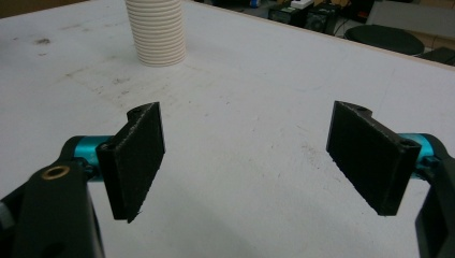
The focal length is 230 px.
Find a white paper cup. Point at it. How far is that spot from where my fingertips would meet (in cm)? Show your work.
Where the fingertips would meet: at (245, 142), depth ≈ 11.2 cm
White paper cup: at (156, 14), depth ≈ 29.3 cm
Forward = object depth - fingertip depth = 29.3 - 11.2 = 18.1 cm
Right of the fingertips ≈ -9.9 cm
Down from the fingertips ≈ -15.0 cm
Distance = √(forward² + right² + down²) = √(18.1² + (-9.9)² + (-15.0)²) = 25.5 cm
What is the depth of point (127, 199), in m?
0.076
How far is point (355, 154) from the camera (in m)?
0.092
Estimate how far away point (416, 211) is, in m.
0.177
